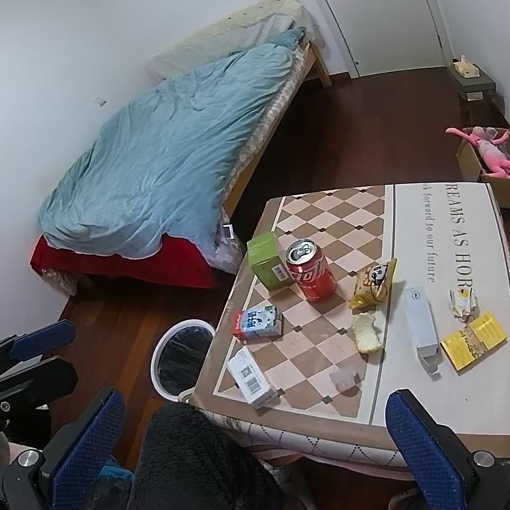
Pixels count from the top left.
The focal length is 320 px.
1. How far off is the green carton from whoever took this picture?
The green carton sits 23 inches from the camera.
2. What's the z-distance of the blue duvet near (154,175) from the camera?
The camera sees the blue duvet at a depth of 40 inches.
3. How far is the can near (306,262) from where the picture was taken?
The estimated depth of the can near (306,262) from the camera is 19 inches.
